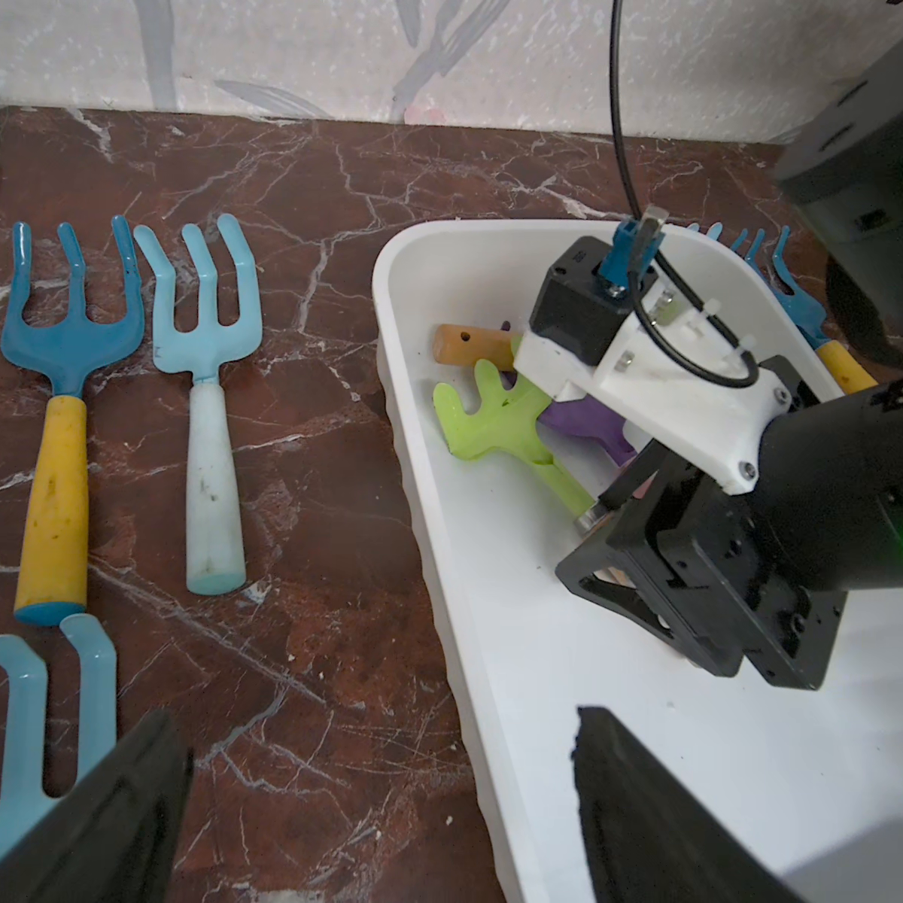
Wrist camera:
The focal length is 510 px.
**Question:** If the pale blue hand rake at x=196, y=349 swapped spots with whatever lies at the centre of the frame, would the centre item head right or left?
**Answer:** Left

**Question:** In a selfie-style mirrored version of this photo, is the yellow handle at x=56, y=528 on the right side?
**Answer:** Yes

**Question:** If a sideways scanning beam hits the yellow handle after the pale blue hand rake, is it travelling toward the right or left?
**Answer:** Left

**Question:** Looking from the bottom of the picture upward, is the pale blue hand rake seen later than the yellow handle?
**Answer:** Yes

